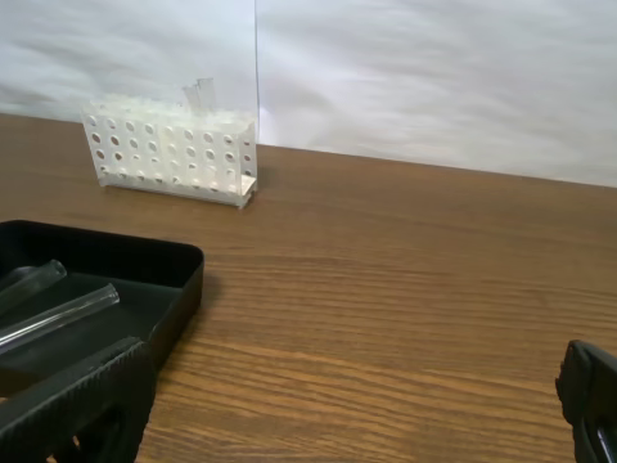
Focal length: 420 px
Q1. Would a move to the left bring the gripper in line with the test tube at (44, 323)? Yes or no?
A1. Yes

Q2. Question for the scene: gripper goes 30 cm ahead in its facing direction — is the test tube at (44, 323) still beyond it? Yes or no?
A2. No

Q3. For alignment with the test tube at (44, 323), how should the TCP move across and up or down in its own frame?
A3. Left: 24.0 cm, down: 13.5 cm

